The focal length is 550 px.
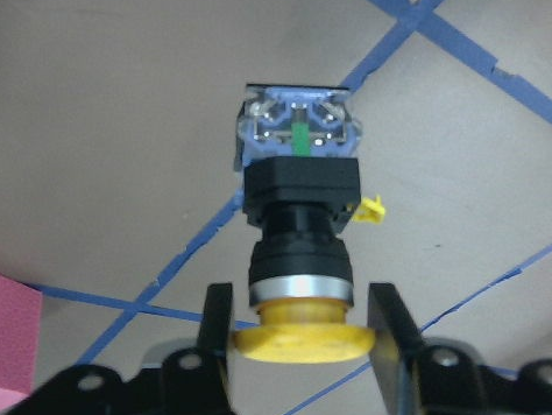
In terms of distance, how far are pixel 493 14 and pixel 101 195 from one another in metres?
0.194

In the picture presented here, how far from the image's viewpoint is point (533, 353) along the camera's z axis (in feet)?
1.854

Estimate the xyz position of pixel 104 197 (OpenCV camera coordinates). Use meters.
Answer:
(-0.083, -0.005, 0.263)

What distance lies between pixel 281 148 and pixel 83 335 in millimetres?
260

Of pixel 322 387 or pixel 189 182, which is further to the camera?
pixel 322 387

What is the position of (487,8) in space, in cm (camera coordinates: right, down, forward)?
(8.8, -8.2, 22.3)

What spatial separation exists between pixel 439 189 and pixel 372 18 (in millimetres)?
131

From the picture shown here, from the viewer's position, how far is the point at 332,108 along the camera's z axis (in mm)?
159

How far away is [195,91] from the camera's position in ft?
0.739

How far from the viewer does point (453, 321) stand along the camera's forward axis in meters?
0.461

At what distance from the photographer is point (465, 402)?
0.094 meters

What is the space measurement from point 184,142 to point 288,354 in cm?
13.2

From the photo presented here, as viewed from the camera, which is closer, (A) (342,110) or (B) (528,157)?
(A) (342,110)

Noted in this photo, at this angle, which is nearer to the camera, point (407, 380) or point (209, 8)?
point (407, 380)

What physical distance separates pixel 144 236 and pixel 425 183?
6.20 inches

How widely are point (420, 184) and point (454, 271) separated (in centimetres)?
11.4

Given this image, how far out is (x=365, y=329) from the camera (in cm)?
14.2

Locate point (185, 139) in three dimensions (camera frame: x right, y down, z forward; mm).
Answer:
(-41, -31, 244)

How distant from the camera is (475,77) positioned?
0.252 metres

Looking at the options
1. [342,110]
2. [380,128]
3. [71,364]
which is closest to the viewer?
[342,110]

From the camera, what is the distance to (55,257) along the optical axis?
0.950 ft

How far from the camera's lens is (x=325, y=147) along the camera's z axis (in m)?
0.155

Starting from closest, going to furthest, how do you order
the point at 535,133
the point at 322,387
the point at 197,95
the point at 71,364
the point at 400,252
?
the point at 197,95 → the point at 535,133 → the point at 400,252 → the point at 71,364 → the point at 322,387
